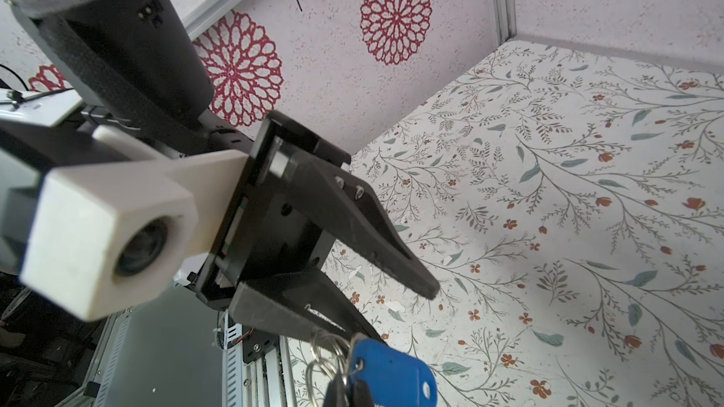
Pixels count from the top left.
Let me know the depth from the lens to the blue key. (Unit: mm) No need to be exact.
114

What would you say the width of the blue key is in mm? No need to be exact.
23

